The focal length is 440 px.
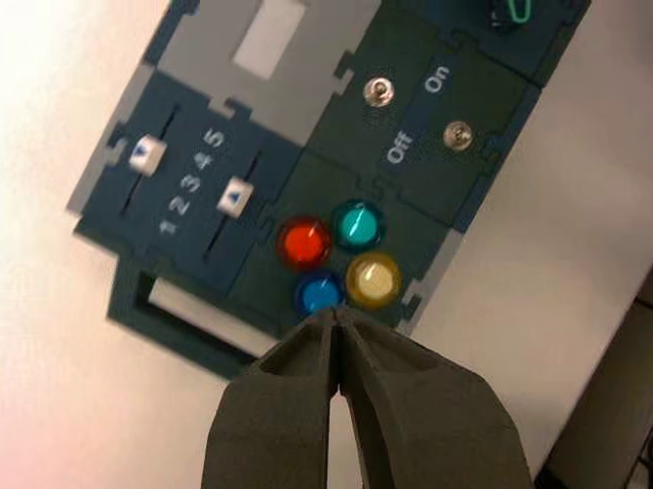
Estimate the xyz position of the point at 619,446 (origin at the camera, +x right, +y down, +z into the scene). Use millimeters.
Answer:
(309, 214, 476)

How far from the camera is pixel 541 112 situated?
1.177 feet

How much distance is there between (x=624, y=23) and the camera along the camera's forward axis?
36.1 cm

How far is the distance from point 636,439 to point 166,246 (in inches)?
19.84

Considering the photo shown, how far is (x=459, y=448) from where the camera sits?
0.07 m

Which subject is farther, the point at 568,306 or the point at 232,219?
the point at 568,306

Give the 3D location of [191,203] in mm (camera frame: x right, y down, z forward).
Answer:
(-81, -25, 260)

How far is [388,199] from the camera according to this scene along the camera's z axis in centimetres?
26.7

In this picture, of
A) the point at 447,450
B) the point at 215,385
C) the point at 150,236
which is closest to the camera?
the point at 447,450

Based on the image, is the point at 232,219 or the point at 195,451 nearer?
the point at 232,219

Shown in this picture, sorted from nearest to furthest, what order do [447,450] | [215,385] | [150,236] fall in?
[447,450] → [150,236] → [215,385]

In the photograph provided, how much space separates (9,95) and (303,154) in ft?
0.83

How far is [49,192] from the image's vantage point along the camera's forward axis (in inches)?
13.31

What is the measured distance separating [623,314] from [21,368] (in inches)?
19.41

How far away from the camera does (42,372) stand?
34.3cm

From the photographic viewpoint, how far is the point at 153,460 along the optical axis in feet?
1.15

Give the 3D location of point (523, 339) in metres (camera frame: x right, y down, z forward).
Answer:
(0.160, 0.078, 0.366)

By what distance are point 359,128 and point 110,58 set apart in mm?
216

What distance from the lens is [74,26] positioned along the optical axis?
1.096ft

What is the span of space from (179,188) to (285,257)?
75 mm

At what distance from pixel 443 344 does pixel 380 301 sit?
0.13 metres

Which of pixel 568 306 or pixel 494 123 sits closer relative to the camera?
pixel 494 123

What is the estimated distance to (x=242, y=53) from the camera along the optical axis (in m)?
0.26
